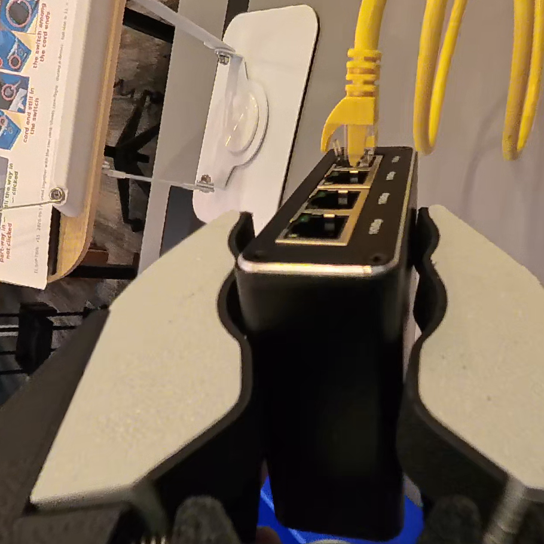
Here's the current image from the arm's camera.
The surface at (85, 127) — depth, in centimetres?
36.7 centimetres
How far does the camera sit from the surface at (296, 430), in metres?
0.092 metres
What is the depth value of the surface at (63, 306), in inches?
141.7 inches
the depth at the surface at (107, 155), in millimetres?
2235 millimetres
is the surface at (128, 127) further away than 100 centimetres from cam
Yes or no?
yes
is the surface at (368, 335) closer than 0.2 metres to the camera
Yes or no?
yes
